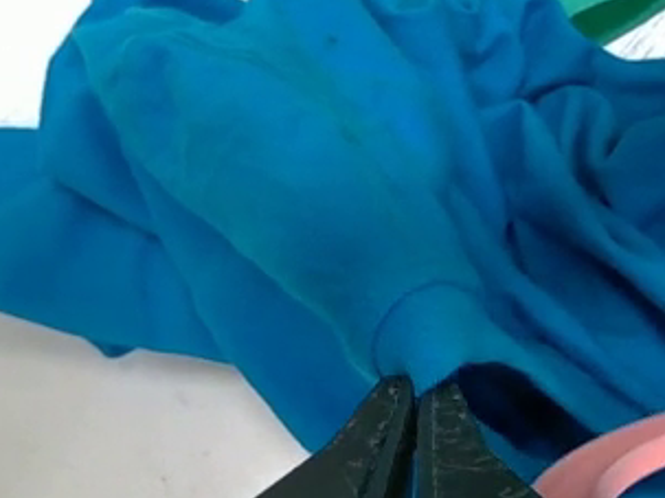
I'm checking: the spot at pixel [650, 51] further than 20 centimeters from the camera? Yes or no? Yes.
